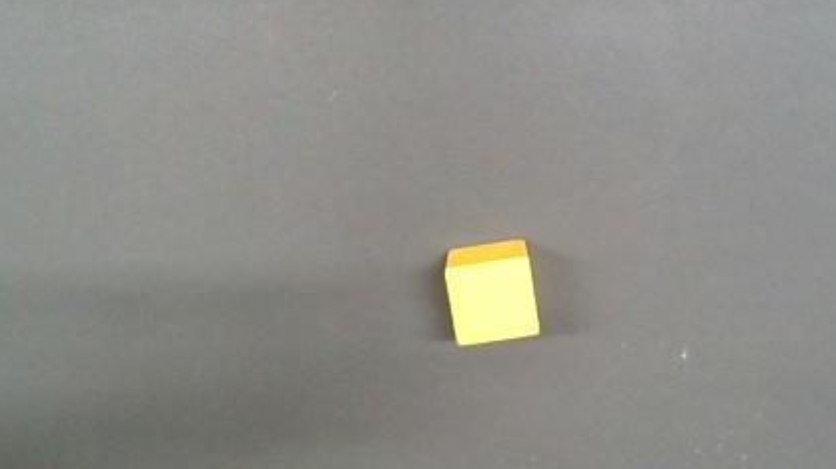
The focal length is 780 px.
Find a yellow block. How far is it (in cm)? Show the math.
Pixel: (488, 275)
Endpoints: (450, 298), (533, 286)
Span in pixels = √((533 - 450)² + (298 - 286)²) = 84 px
Real span ≈ 4.9 cm
Depth = focal length × real span / span in pixels = 780 × 4.9 / 84 = 45.5 cm
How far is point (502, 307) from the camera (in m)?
0.460
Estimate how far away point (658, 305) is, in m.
0.509
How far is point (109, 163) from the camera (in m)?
0.500
